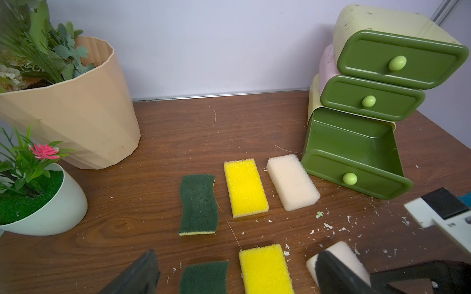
Operator: Compared with the left side of the image, does the right side show less or more of the small white pot @ [62, 212]?
Robot: Less
Operator: For the small white pot @ [62, 212] to come early in a sideways sweep across the picture, which side should the sweep start on, right or left?
Robot: Left
